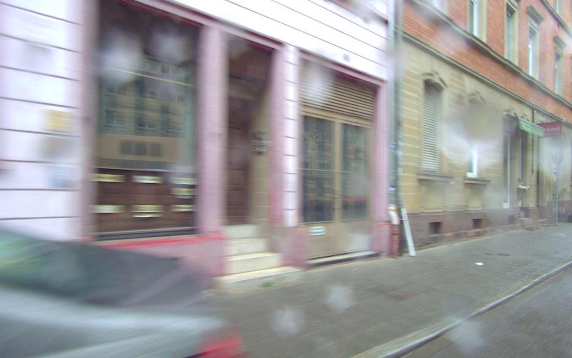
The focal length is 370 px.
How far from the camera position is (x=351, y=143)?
324 inches

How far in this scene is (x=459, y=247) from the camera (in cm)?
889

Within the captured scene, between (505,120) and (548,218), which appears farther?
(548,218)

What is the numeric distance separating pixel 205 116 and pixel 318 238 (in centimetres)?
291

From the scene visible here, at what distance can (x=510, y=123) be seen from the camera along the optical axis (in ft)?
43.9

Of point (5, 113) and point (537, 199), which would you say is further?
point (537, 199)

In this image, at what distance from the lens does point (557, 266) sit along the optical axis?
738 centimetres

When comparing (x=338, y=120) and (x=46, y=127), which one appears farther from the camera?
(x=338, y=120)

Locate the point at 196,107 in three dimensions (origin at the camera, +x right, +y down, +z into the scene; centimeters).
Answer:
(-121, -92, 500)

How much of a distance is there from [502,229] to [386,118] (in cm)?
691

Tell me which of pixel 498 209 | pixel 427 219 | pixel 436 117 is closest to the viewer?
pixel 427 219

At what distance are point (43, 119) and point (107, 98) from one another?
18.6ft

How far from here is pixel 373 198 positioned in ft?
25.2

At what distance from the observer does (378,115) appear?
306 inches

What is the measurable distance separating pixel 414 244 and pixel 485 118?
5374 millimetres

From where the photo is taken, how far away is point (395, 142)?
309 inches

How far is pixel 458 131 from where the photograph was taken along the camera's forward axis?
10.1m

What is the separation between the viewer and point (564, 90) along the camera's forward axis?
58.4ft

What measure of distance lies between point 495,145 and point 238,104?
9180 millimetres

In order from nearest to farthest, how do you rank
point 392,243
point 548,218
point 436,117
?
point 392,243 → point 436,117 → point 548,218

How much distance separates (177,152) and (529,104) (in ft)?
46.7

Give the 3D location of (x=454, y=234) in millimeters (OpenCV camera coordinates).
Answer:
(4296, 1374, 9621)

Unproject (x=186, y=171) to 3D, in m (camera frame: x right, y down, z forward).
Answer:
(-1.33, -0.10, 4.94)
